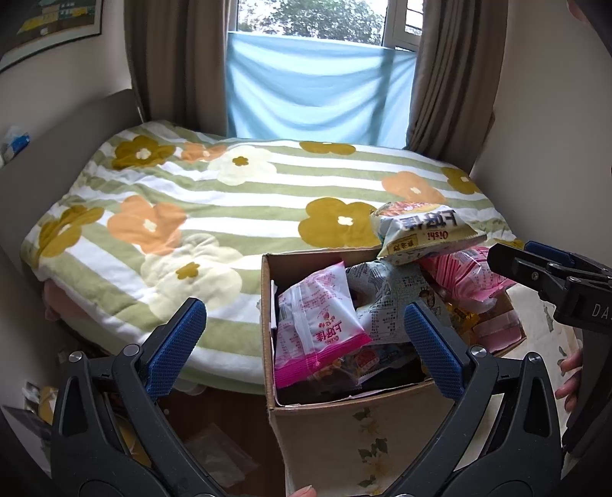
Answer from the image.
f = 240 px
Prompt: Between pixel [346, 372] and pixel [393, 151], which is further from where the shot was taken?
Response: pixel [393, 151]

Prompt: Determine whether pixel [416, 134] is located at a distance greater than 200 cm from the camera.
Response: No

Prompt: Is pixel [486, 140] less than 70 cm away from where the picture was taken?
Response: No

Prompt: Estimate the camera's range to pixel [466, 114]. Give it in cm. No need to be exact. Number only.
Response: 103

